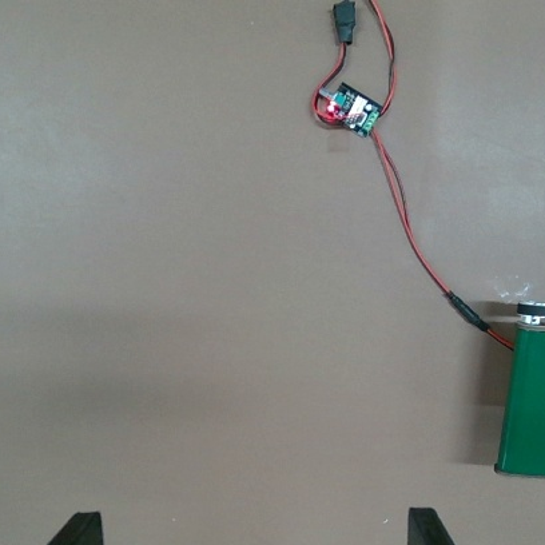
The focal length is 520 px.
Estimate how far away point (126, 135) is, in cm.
53.8
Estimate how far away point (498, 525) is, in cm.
61.2
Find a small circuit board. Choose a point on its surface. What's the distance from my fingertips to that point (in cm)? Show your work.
Where the fingertips would meet: at (258, 522), depth ≈ 16.4 cm
Small circuit board: at (350, 107), depth ≈ 52.3 cm
Forward = object depth - fingertip depth = 52.3 - 16.4 = 35.9 cm
Right of the fingertips ≈ 7.0 cm
Down from the fingertips ≈ -28.4 cm
Total distance = sqrt(forward^2 + right^2 + down^2) = sqrt(35.9^2 + 7.0^2 + (-28.4)^2) = 46.3 cm
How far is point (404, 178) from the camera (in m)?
0.544
